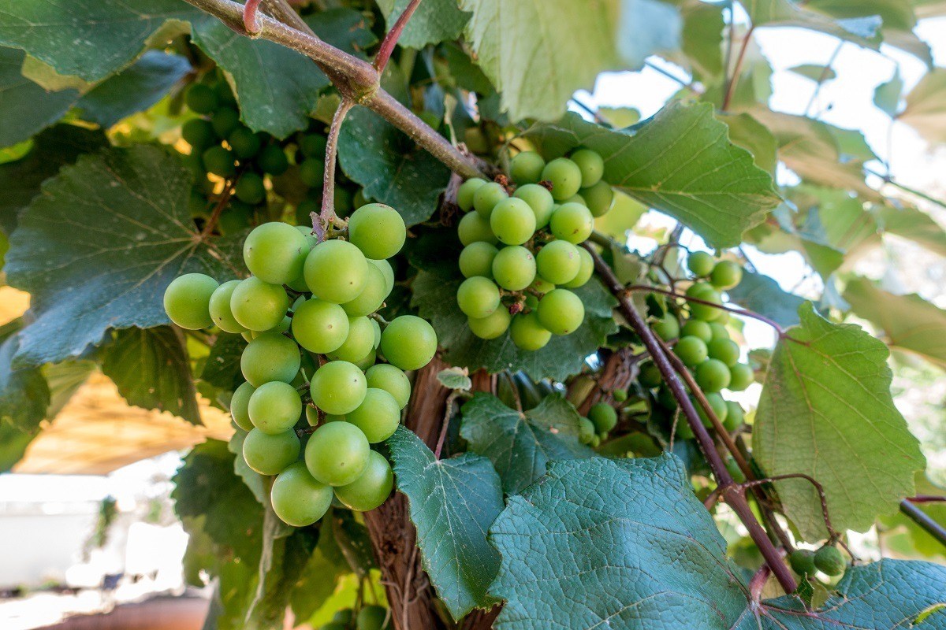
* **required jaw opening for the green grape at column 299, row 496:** 0.016 m
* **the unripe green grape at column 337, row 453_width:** 0.017 m
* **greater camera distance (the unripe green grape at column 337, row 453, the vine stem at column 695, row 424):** The vine stem
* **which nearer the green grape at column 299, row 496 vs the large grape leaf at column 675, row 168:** The green grape
